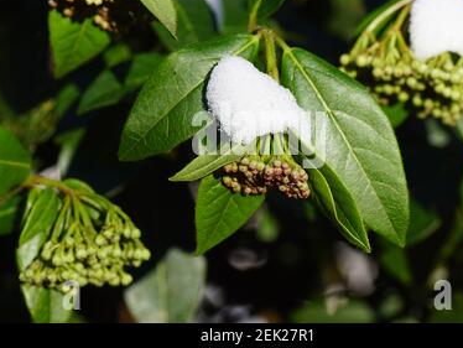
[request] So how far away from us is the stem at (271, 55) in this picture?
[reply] 12 inches.
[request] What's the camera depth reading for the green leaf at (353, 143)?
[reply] 12 inches.
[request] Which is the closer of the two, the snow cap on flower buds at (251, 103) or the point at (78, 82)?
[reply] The snow cap on flower buds at (251, 103).
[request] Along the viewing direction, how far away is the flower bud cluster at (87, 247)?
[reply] 13 inches.
